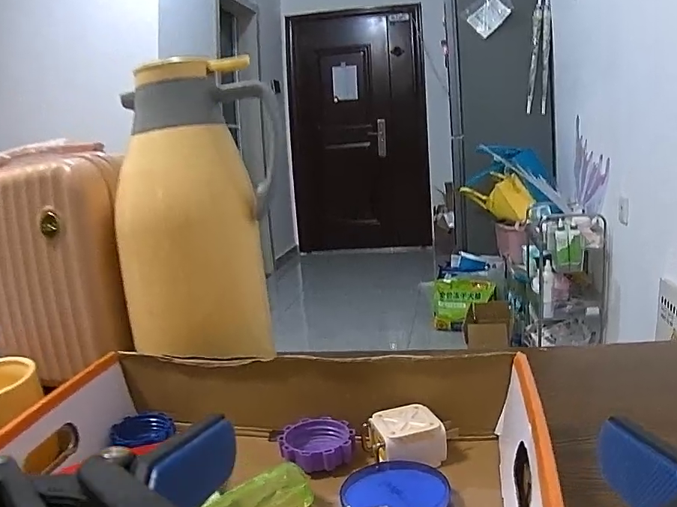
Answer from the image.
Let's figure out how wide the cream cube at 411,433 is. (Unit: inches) roughly 2.0 in
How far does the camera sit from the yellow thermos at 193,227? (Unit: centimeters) roughly 44.9 cm
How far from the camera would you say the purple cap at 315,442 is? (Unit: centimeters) roughly 37.6 cm
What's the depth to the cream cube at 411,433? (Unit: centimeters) roughly 35.7 cm
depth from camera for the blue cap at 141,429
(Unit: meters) roughly 0.391 m
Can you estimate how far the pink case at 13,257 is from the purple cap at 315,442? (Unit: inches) roughly 14.2 in
